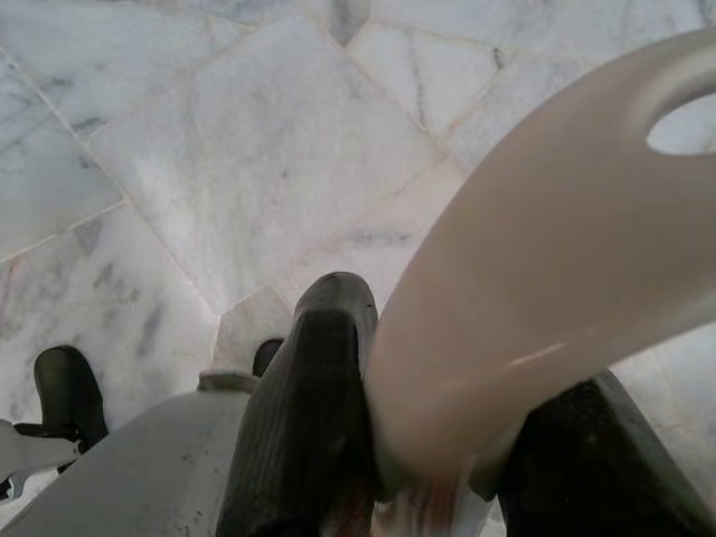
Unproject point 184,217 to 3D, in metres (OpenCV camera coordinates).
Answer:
(-0.247, -0.063, 0.642)

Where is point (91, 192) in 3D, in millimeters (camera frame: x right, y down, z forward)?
(-374, -97, 633)

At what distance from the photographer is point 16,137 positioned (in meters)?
0.631

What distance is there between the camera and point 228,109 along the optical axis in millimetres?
649

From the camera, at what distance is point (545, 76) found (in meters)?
0.675

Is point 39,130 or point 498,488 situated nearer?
point 498,488

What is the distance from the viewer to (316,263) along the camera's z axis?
25.88 inches

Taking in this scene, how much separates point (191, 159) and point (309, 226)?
0.628ft

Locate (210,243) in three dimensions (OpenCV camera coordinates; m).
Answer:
(-0.210, -0.027, 0.646)

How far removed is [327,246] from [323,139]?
6.11 inches

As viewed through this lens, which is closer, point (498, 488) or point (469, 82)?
point (498, 488)

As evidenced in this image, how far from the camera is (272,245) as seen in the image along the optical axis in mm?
655

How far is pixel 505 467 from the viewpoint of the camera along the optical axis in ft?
0.231

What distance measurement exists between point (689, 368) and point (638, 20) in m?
0.526

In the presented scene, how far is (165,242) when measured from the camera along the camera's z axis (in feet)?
2.101

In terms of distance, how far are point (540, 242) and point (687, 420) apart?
78.2 centimetres

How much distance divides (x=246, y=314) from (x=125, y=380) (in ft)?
0.635

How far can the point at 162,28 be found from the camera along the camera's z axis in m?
0.641

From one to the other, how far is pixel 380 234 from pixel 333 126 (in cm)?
16.9

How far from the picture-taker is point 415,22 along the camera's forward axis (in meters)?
0.661

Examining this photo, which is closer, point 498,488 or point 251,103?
point 498,488
